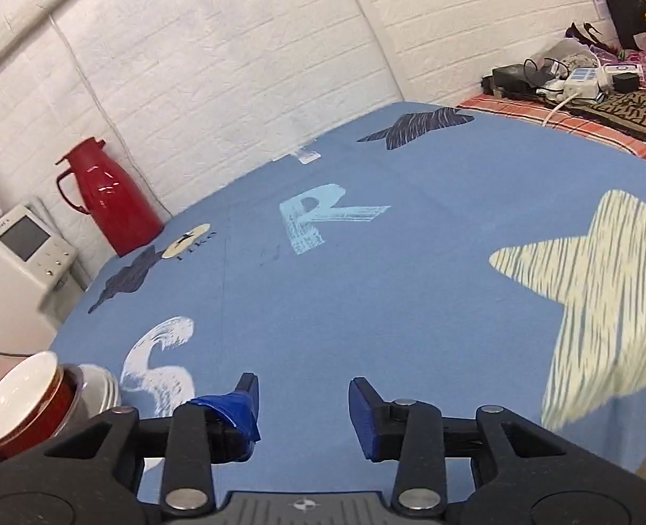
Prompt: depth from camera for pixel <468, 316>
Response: 24.9 centimetres.

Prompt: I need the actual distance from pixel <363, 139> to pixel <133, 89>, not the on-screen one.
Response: 56.9 centimetres.

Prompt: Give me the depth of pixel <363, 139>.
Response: 74.2 centimetres.

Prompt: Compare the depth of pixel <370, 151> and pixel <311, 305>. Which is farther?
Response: Pixel <370, 151>.

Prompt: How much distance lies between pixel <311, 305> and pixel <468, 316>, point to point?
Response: 14.2 centimetres.

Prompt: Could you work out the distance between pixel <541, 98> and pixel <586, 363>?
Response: 81.5 centimetres.

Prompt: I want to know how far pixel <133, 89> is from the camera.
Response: 81.9 centimetres.

